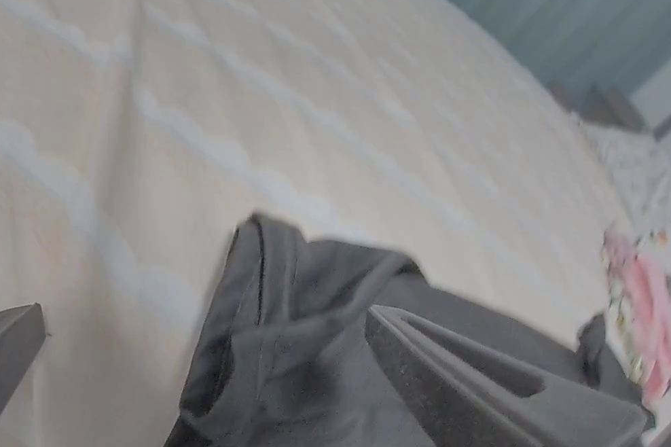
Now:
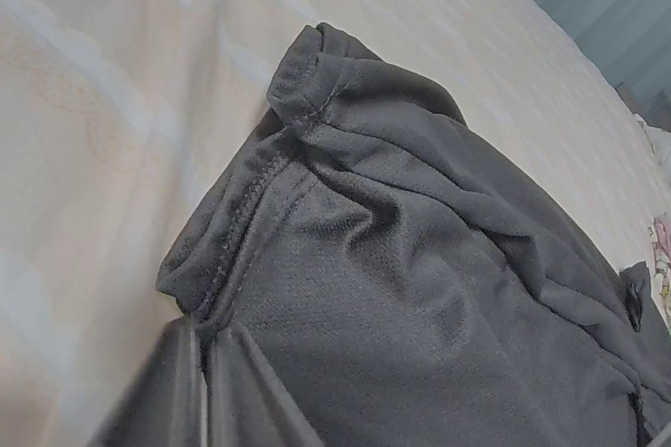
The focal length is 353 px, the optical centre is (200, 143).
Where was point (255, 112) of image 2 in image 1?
[174, 384]
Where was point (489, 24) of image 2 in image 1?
[433, 75]
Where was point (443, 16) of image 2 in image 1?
[389, 91]
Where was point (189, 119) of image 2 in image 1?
[91, 423]
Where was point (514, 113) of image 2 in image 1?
[469, 200]
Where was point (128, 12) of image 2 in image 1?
out of view
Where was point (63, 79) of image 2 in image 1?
out of view
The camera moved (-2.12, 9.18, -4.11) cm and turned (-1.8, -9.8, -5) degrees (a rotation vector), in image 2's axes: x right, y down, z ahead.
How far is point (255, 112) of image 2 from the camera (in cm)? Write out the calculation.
Match in image 1: (174, 384)
Lens distortion: too large to triangulate
Depth by eye ≈ 15.0 cm
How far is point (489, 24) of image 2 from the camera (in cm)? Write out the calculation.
Match in image 1: (433, 75)
Lens distortion: too large to triangulate
Depth by eye ≈ 37.9 cm
